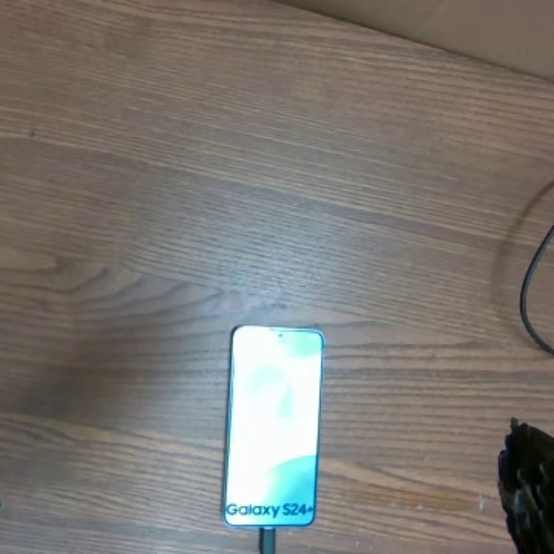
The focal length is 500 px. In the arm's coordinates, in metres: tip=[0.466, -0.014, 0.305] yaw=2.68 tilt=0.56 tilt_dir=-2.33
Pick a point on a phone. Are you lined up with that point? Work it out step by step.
Phone: at (278, 354)
Where the gripper would land: (159, 348)
Offset right in the picture ≈ 0.094 m
Offset up in the picture ≈ -0.003 m
Picture right, in the arm's axes = (cos(yaw), sin(yaw)) = (cos(2.68), sin(2.68)) = (-0.895, 0.445)
Picture up, in the arm's axes = (-sin(yaw), cos(yaw)) = (-0.445, -0.895)
Move = offset right × picture right + offset up × picture up = 0.094 × (-0.895, 0.445) + (-0.003) × (-0.445, -0.895) = (-0.083, 0.045) m
Target = tip + move = (0.466, -0.014) + (-0.083, 0.045) = (0.383, 0.031) m
Distance to move = √((-0.083)² + 0.045²) = 0.094 m
Lined up (within 0.02 m)? 0.094 ≥ 0.02, so no
